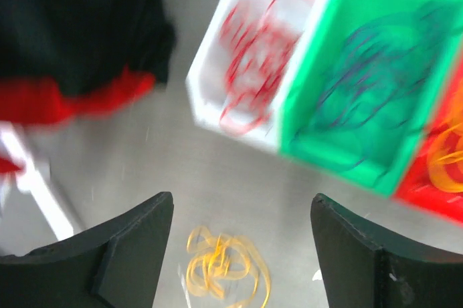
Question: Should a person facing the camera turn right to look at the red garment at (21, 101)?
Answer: yes

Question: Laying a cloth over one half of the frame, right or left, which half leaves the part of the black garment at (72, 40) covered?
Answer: left

